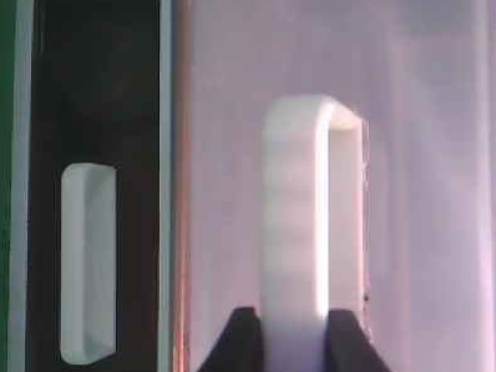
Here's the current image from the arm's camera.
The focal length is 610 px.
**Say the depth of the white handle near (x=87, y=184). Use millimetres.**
304 mm

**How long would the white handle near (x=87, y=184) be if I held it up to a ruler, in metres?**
0.10 m

